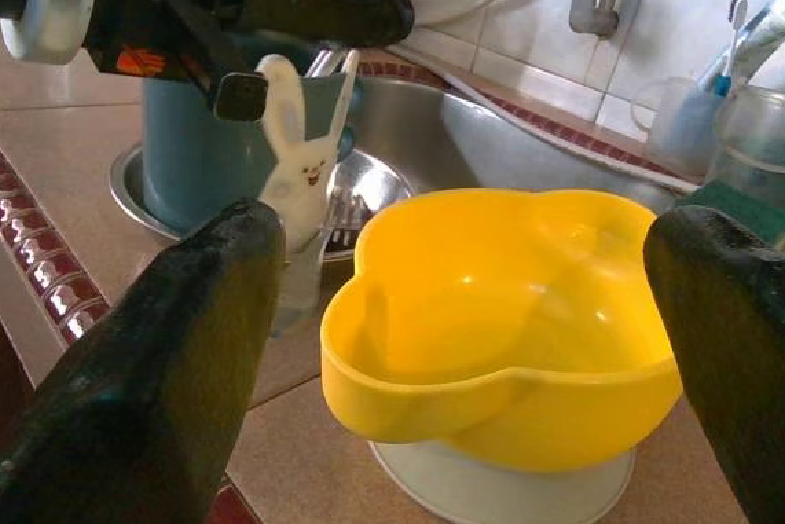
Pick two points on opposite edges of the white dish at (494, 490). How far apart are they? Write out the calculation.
Actual size ≈ 7.3 cm
Edges: (399, 487), (620, 495)
Size in the image = sqrt((620 - 399)^2 + (495 - 487)^2) = 221 px
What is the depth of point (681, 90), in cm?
52.4
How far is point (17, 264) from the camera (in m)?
0.239
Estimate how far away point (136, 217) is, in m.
0.229
